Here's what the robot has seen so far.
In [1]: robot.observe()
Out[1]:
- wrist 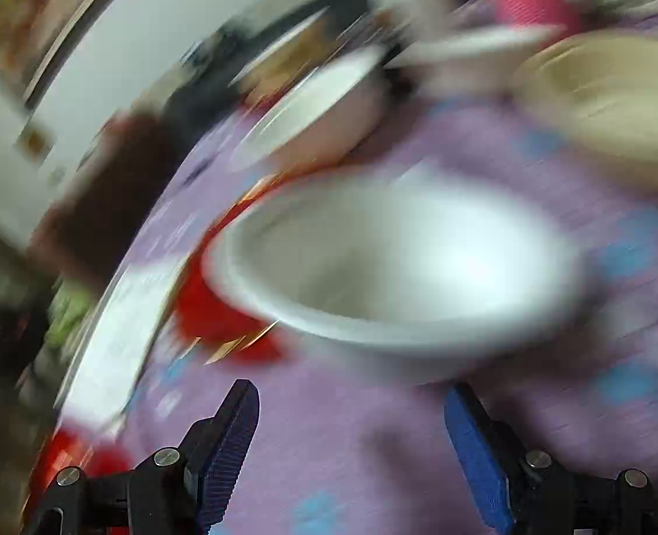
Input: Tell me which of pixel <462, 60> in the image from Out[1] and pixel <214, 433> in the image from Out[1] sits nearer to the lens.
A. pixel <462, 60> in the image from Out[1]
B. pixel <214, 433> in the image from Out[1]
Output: B
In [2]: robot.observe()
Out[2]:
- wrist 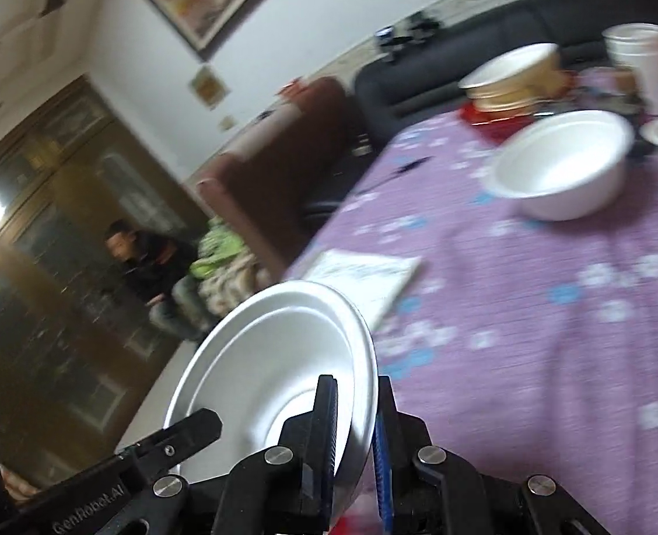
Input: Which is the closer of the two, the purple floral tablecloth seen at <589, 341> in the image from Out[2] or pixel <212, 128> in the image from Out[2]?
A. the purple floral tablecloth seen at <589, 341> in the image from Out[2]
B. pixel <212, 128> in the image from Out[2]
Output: A
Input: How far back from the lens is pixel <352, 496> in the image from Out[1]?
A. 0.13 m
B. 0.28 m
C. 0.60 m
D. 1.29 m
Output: A
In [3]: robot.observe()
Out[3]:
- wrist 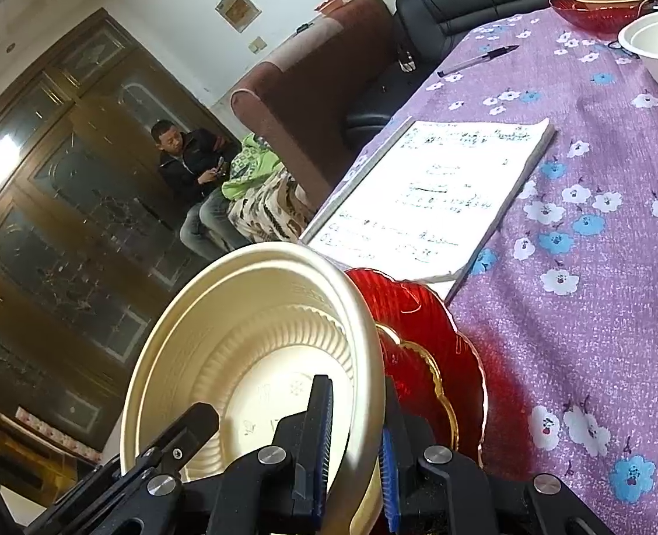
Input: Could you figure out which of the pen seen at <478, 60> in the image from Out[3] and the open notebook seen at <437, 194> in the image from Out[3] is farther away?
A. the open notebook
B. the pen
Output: B
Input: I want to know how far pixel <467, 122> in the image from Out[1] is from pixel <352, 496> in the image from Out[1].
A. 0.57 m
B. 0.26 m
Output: B
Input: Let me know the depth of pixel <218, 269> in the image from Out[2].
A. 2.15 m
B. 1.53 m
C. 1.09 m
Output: A
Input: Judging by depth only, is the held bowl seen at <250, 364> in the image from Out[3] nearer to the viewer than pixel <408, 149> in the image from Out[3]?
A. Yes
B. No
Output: A
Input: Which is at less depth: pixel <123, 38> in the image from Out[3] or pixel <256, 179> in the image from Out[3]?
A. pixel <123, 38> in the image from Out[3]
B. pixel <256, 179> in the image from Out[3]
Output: B
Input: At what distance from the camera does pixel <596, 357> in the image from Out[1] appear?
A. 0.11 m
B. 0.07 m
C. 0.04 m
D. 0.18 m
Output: A
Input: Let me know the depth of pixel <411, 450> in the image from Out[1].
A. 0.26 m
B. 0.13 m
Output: B
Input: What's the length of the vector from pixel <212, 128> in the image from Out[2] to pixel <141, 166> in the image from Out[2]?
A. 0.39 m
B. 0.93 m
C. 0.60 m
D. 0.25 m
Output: B
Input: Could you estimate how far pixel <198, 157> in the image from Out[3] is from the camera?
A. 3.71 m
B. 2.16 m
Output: B
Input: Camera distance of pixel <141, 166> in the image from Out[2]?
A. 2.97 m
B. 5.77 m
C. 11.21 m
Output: A
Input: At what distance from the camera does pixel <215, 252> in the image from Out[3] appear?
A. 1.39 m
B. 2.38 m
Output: B
